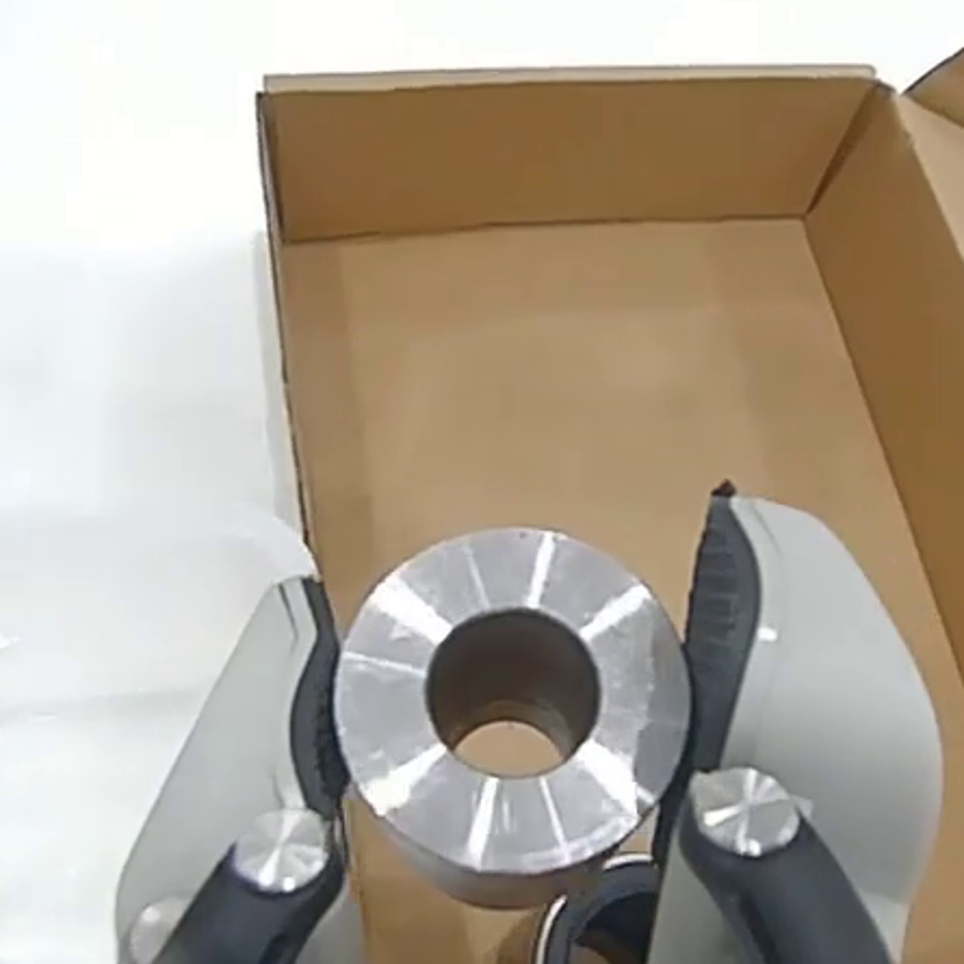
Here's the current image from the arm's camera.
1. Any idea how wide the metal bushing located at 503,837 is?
38 millimetres
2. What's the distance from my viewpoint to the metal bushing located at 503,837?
106 millimetres
